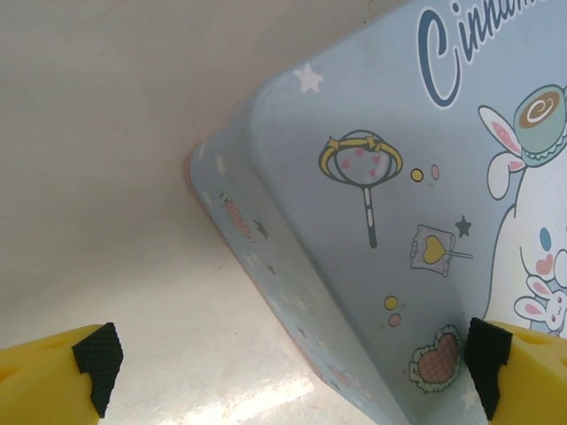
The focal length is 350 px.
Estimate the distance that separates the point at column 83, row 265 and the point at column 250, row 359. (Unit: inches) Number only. 3
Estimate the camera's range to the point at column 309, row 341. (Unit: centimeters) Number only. 12
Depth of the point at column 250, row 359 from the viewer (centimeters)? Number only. 14
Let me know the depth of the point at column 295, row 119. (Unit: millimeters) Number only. 66
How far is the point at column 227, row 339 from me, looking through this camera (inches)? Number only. 5
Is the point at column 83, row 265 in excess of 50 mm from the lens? yep
